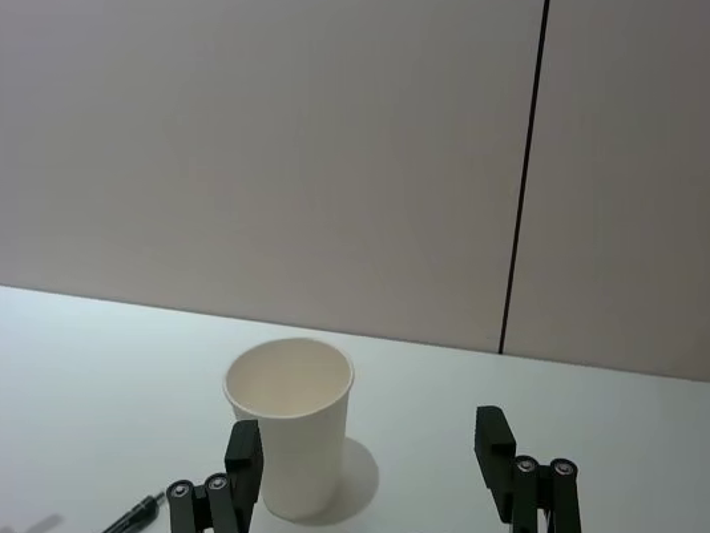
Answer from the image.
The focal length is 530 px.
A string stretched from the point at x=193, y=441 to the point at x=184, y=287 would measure 23.2 cm.
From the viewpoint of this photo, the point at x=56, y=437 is 46.3 cm away.
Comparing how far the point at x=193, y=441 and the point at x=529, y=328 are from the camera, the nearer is the point at x=193, y=441.
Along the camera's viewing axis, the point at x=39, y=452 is 44.9 cm out.
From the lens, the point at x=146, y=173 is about 58.0 cm away.
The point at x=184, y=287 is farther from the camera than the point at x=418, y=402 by 13.9 cm.
